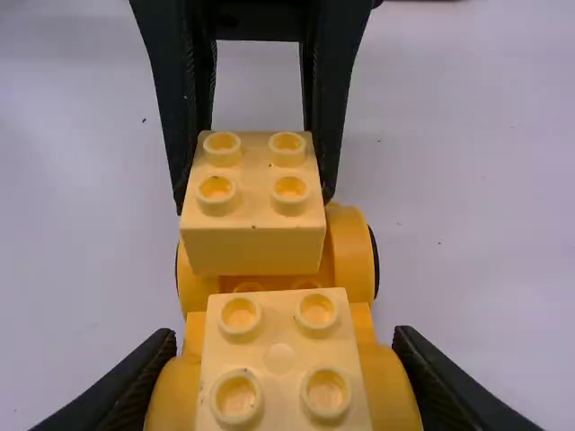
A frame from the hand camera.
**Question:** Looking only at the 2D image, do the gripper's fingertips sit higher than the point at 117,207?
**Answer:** No.

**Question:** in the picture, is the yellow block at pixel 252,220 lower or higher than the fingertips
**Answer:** Higher.

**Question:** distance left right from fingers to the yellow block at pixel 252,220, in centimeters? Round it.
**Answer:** Left: 1 cm.

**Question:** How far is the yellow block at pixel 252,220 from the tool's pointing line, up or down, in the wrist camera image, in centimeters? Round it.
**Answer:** Up: 4 cm.

